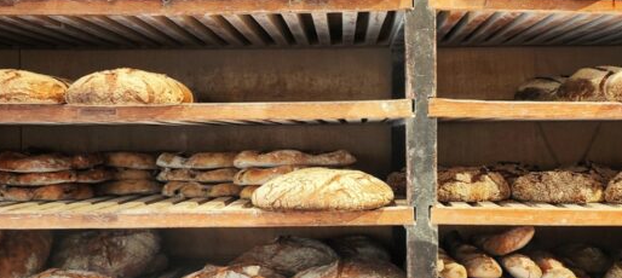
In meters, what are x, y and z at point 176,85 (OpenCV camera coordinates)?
(-0.63, -0.26, 2.74)

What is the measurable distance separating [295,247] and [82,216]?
3.70ft

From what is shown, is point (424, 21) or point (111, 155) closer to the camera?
point (424, 21)

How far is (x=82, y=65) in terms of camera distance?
11.8ft

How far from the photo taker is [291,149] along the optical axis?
10.5ft

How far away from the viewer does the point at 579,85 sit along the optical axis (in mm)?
2781

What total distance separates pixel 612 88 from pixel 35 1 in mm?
2665

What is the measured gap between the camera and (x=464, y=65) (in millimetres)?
3423

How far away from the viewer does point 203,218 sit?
2578mm

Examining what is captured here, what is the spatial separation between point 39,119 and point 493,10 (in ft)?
6.88

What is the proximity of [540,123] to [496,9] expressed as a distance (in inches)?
48.8

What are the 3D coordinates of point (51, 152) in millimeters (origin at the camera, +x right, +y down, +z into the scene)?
(-1369, 76, 3110)

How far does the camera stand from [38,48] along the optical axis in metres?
3.60

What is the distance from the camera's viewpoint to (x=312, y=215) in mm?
2505

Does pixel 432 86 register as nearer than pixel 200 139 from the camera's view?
Yes

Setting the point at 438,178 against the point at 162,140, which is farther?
the point at 162,140

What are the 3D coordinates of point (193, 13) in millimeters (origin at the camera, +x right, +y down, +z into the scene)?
(-523, -564, 2590)

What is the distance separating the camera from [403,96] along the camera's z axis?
3.15 meters

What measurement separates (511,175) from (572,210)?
1.60 feet

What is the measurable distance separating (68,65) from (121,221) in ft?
4.70

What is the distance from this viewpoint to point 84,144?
11.9 feet
